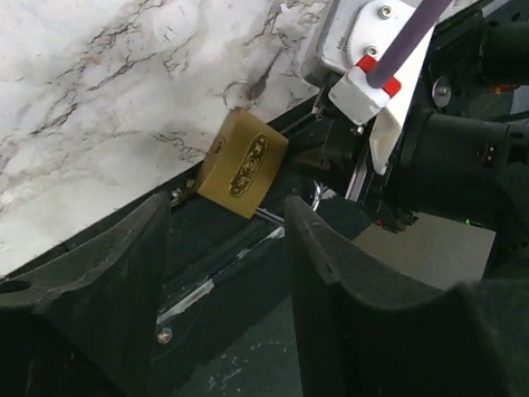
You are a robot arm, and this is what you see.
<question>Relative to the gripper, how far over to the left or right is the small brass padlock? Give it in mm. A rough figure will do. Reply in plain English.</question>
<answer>It's 3 mm right.</answer>
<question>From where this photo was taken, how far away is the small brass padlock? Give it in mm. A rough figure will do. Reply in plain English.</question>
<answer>Somewhere near 305 mm.</answer>
